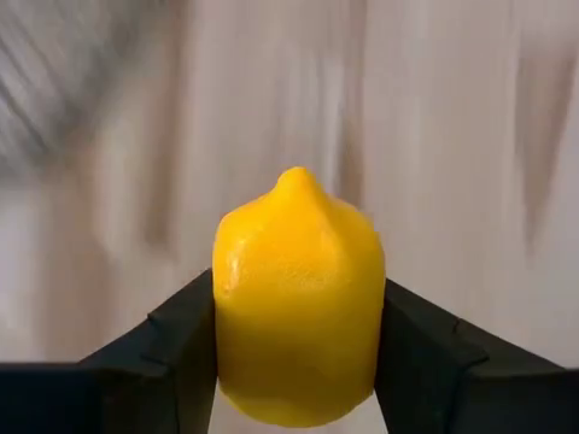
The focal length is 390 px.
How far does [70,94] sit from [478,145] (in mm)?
247

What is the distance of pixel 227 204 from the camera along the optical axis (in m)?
0.234

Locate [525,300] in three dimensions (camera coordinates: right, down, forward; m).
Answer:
(0.137, 0.049, 0.236)

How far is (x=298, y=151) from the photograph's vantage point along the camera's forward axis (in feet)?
0.774

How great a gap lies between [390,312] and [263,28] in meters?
0.207

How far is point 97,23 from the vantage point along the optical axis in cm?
23.1

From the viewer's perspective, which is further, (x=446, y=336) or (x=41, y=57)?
(x=41, y=57)

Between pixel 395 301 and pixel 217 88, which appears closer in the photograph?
pixel 395 301

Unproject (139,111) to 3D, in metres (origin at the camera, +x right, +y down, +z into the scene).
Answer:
(-0.092, -0.064, 0.231)

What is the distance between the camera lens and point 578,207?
0.779ft

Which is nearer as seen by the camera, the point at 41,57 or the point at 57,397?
the point at 57,397

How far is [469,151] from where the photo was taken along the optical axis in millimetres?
237

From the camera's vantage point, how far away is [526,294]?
0.236 m

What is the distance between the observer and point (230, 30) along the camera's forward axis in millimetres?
236

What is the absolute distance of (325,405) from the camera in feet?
0.281

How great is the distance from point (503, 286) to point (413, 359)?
19.2cm
